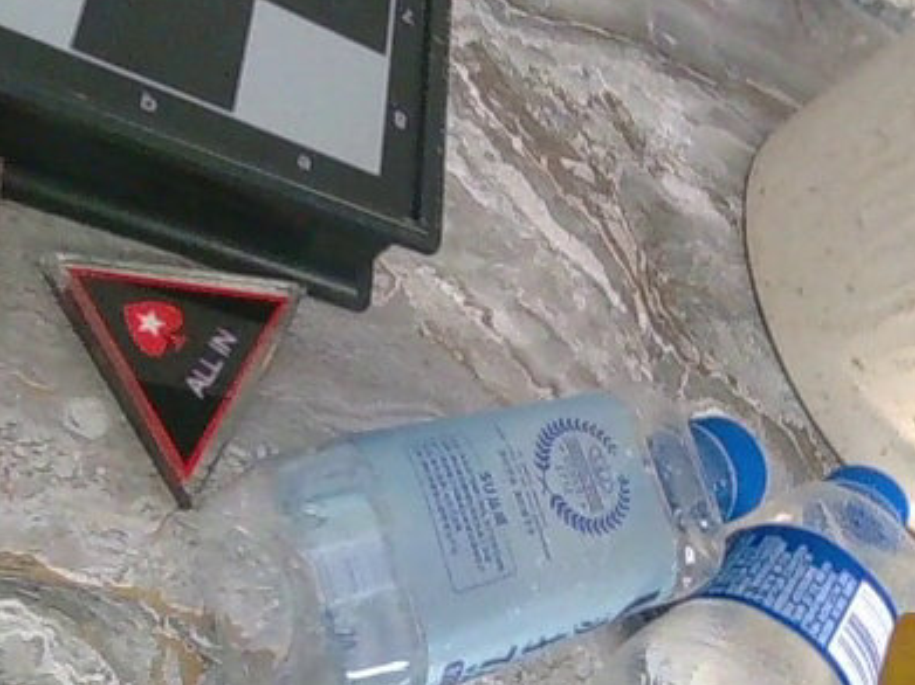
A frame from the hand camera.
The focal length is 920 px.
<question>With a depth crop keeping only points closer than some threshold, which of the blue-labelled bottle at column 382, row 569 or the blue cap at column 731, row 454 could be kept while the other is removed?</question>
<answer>The blue-labelled bottle</answer>
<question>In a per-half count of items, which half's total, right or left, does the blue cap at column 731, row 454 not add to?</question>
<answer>Left</answer>
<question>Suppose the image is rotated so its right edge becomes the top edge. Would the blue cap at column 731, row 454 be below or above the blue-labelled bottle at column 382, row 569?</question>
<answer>Above</answer>
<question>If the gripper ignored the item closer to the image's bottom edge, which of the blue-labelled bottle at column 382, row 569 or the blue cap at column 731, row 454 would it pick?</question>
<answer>The blue cap</answer>
